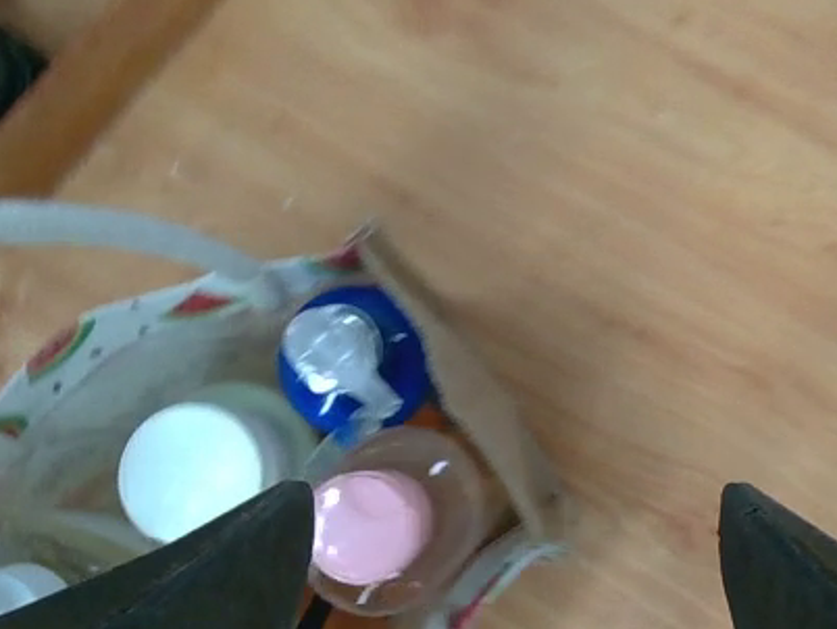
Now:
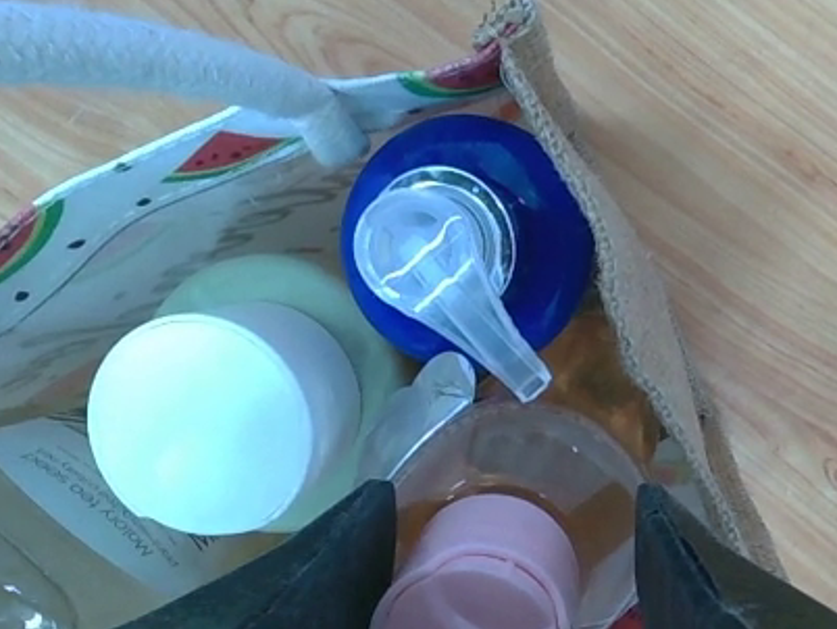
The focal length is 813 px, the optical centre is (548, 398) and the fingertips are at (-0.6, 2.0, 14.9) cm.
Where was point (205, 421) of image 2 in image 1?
[193, 466]
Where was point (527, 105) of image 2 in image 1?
[381, 272]
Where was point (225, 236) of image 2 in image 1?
[196, 365]
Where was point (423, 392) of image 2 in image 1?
[330, 443]
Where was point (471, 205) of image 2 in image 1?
[353, 322]
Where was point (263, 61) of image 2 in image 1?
[225, 251]
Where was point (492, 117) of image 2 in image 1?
[366, 287]
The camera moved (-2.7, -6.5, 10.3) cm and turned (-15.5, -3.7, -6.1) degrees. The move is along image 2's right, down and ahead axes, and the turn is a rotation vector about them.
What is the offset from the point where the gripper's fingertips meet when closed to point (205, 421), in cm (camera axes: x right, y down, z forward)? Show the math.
In image 1: (193, 466)
Lens distortion: small
Without the rotation = (193, 466) rotated by (15.5, 3.7, 6.1) degrees = (254, 210)
Disparity in y = 210 − 421 = -211 px
Pixels from centre = 210 − 398 = -188 px
Depth = (focal length × move down − pixels from centre × move ahead) / disparity = (813 × (-6.5) − (-188) × 10.3) / (-211) = (-5284.5 − (-1936.4)) / (-211) = -3348.1 / (-211) = 15.9 cm
Right of the camera = (x − centre x) × depth / focal length = (205 − 548) × 15.9 / 813 = -6.7 cm
Down from the camera = (y − centre y) × depth / focal length = (421 − 398) × 15.9 / 813 = 0.4 cm
Offset = (right, down, depth) − fingertips = (-6.7, 0.4, 15.9) − (-0.6, 2.0, 14.9) = (-6.1, -1.6, 1.0) cm
Would the fingertips close on that exact spot? no
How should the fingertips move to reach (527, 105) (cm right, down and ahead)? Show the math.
In image 1: (381, 272)
Lens distortion: small
Without the rotation = (381, 272) rotated by (15.5, 3.7, 6.1) degrees = (451, 18)
Disparity in y = 18 − 105 = -87 px
Pixels from centre = 18 − 398 = -380 px
Depth = (focal length × move down − pixels from centre × move ahead) / disparity = (813 × (-6.5) − (-380) × 10.3) / (-87) = (-5284.5 − (-3914)) / (-87) = -1370.5 / (-87) = 15.8 cm
Right of the camera = (x − centre x) × depth / focal length = (527 − 548) × 15.8 / 813 = -0.4 cm
Down from the camera = (y − centre y) × depth / focal length = (105 − 398) × 15.8 / 813 = -5.7 cm
Offset = (right, down, depth) − fingertips = (-0.4, -5.7, 15.8) − (-0.6, 2.0, 14.9) = (0.2, -7.7, 0.9) cm
Would the fingertips close on that exact spot? no
